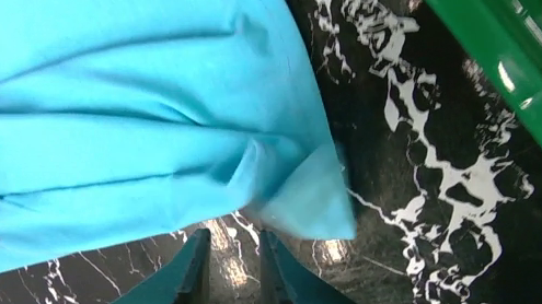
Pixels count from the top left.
Q: Would tapping the green tray at (500, 36) from the left move it closer to the middle of the image?
A: No.
Q: Would a gripper nudging the deeper blue t-shirt at (99, 78) straight to the image's vertical midline push it right or left?
A: Right.
Q: Right or left: which direction should I push the green tray at (500, 36) to widen its gap from the photo's centre line?
A: Right.
